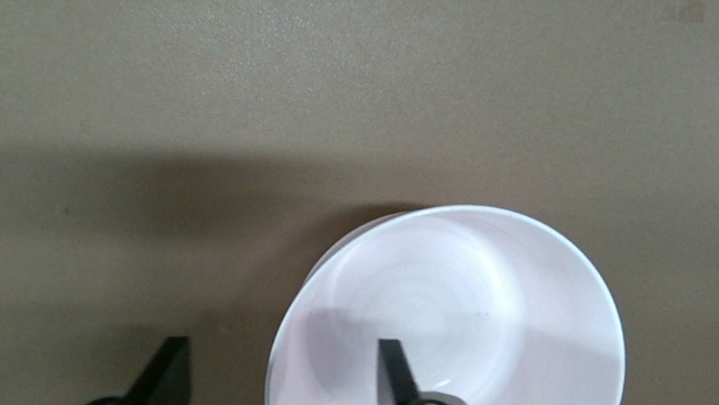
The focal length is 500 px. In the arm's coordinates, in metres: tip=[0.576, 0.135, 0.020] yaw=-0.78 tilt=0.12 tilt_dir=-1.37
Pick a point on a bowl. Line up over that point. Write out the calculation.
Bowl: pixel (476, 308)
Where the gripper would land: (283, 359)
Offset right in the image: about 0.078 m
Offset up in the image: about 0.002 m
Image right, in the arm's axes = (cos(yaw), sin(yaw)) = (cos(-0.78), sin(-0.78)) = (0.711, -0.703)
Image up, in the arm's axes = (-sin(yaw), cos(yaw)) = (0.703, 0.711)
Move = offset right * image right + offset up * image up = 0.078 * (0.711, -0.703) + 0.002 * (0.703, 0.711) = (0.057, -0.053) m
Target = tip + move = (0.576, 0.135) + (0.057, -0.053) = (0.633, 0.082) m
Distance to move = sqrt(0.057^2 + (-0.053)^2) = 0.078 m
Lined up before the move (within 0.02 m)? 0.078 >= 0.02, so no
